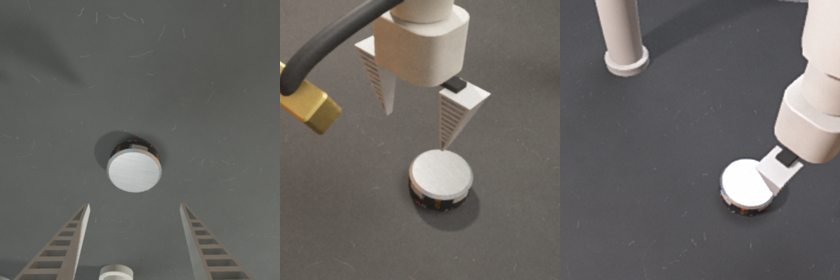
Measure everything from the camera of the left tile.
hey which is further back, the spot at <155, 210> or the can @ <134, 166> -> spot at <155, 210>
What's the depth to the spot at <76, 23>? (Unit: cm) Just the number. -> 20.3
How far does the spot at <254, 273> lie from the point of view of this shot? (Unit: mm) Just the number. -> 459
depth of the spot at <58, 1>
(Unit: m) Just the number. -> 0.193
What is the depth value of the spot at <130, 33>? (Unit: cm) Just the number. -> 20.6
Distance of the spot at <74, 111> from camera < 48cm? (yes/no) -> yes
